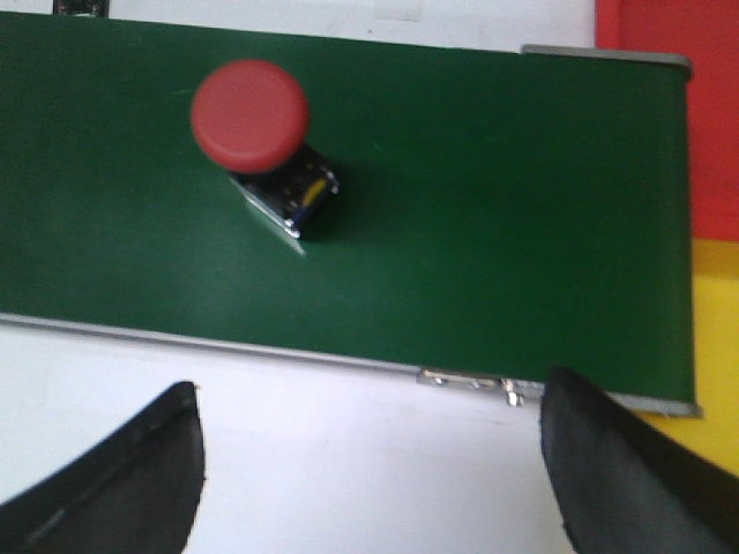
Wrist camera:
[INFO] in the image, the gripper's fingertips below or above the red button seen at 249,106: below
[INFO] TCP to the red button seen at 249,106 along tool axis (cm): 9.5
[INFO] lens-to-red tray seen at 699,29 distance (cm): 34.7
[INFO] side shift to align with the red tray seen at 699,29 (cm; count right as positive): +19.7
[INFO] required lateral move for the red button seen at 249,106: left
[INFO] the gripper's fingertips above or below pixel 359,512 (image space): above
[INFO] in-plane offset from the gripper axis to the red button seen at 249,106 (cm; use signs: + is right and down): [-4.2, -5.3]
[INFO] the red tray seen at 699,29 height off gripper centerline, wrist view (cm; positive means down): -8.2
